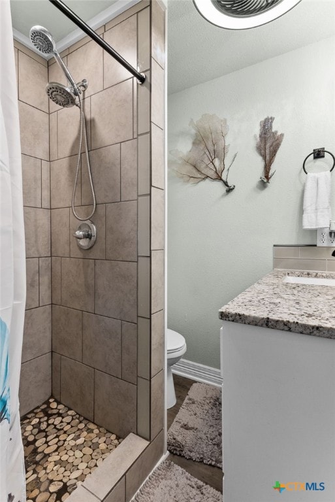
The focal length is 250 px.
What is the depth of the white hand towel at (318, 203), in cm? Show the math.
Edge pixels: (316, 172), (316, 229)
Real span ~ 36.9 cm
Span in the image = 229 - 172 = 57 px
Depth = focal length * real span / span in the image = 250 * 36.9 / 57 = 161.8 cm
